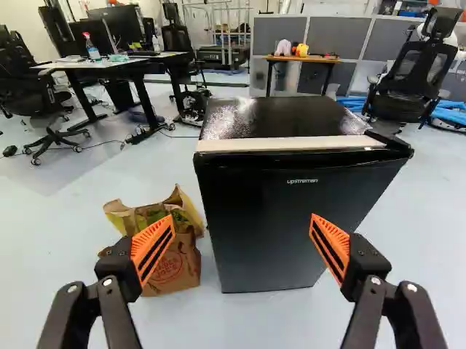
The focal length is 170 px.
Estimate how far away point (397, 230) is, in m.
1.101
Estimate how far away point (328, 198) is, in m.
0.429
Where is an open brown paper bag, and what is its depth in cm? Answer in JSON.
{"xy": [171, 265], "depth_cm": 78.2}
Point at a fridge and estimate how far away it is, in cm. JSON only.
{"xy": [284, 218], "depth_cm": 46.9}
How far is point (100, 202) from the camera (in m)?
1.295
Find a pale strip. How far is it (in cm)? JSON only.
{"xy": [291, 144], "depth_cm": 37.8}
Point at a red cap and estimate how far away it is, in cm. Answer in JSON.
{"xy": [87, 35], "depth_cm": 157.9}
